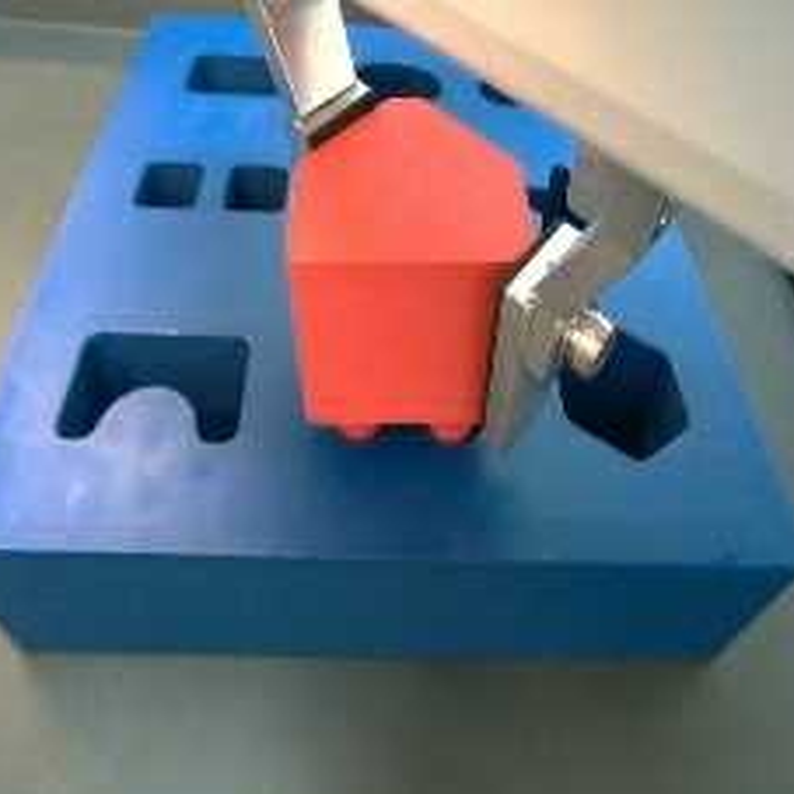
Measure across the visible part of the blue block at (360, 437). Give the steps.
Actual size: about 23.3 cm
Edge pixels: (37, 290), (753, 617)
Apparent size = sqrt((753 - 37)^2 + (617 - 290)^2) = 787 px
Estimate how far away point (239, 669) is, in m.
0.17
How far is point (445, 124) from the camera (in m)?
0.14
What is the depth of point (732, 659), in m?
0.18
